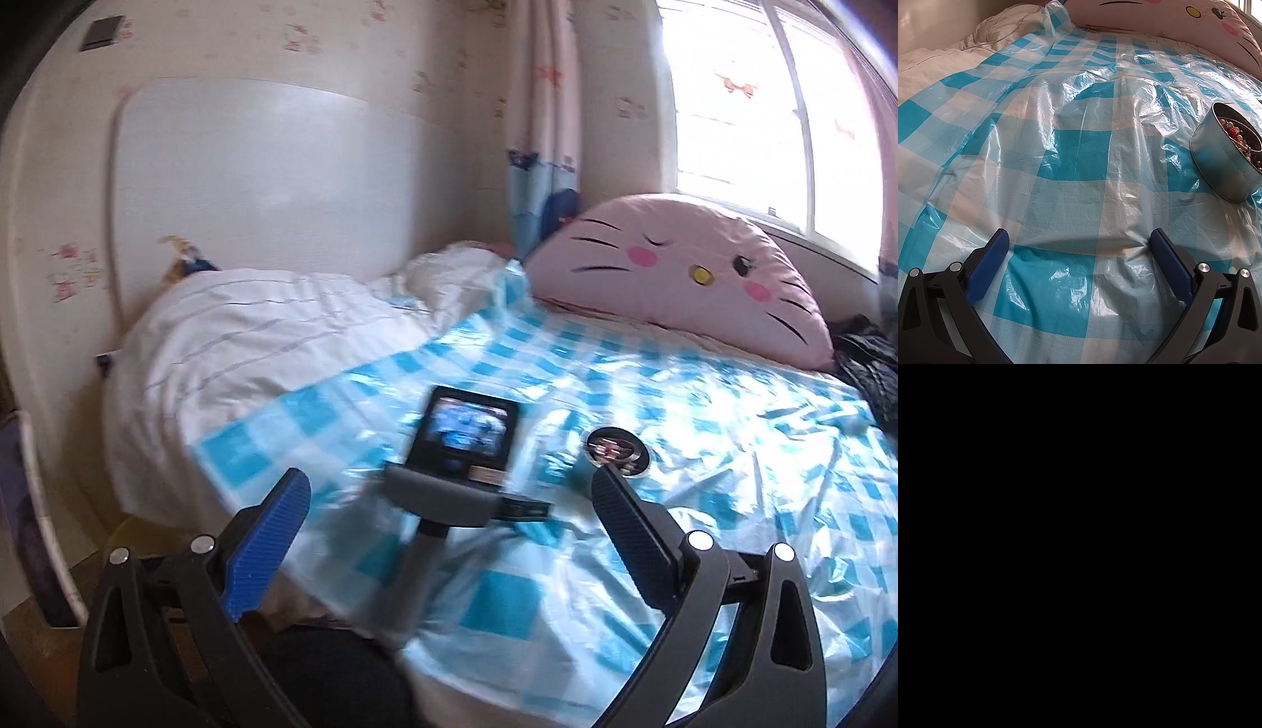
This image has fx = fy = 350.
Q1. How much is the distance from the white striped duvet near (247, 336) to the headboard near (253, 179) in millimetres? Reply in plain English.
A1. About 434 millimeters.

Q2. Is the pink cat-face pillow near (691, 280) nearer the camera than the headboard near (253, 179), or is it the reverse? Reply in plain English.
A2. The headboard is closer.

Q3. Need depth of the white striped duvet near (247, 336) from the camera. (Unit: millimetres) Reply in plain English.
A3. Looks like 373 millimeters.

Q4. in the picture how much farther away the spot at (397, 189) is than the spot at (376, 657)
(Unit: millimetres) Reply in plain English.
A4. 759 millimeters.

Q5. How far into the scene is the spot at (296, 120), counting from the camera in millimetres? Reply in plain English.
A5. 574 millimeters or so.

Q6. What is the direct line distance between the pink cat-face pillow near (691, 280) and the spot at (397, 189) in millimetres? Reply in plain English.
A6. Around 909 millimeters, point to point.

